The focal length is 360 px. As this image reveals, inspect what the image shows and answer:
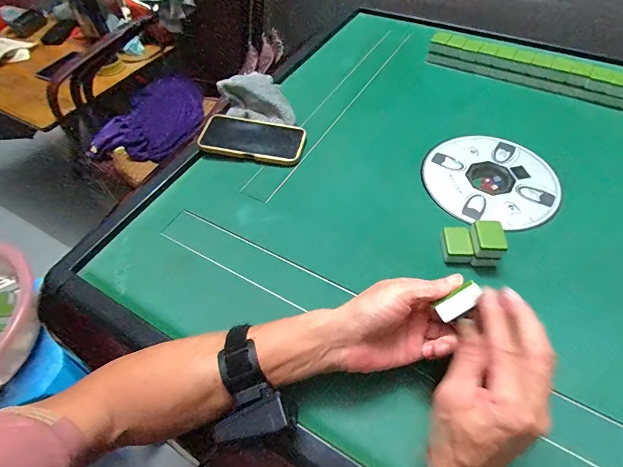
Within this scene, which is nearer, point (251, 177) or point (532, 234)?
point (532, 234)

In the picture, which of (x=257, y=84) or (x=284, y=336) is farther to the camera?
(x=257, y=84)

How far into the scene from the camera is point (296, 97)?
26.68 inches

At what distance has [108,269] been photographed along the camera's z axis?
0.496 metres

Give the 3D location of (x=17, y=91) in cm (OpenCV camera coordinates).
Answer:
(-100.8, -48.8, 125.1)

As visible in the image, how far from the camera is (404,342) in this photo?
352mm

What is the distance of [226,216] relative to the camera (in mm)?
547

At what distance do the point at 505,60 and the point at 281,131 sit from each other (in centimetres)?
43.5

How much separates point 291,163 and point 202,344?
0.330 meters

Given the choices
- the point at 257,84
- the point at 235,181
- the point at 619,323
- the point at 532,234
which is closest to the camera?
the point at 619,323

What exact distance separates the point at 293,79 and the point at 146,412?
621 millimetres

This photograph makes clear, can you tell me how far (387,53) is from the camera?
75.1 cm

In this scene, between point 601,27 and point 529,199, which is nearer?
point 529,199

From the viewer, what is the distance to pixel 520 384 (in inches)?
10.06

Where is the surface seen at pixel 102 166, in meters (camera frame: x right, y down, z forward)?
(-0.604, -0.194, 1.052)

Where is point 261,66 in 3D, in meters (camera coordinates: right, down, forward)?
(-0.122, -0.412, 0.898)

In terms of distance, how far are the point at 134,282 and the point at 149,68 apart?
1059mm

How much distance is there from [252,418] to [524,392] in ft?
0.708

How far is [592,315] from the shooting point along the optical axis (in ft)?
1.341

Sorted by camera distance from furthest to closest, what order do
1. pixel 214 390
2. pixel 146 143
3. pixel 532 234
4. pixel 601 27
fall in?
pixel 146 143
pixel 601 27
pixel 532 234
pixel 214 390

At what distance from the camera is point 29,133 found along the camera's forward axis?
5.877 feet

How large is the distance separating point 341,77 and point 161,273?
501mm

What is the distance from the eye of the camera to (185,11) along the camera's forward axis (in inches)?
39.15
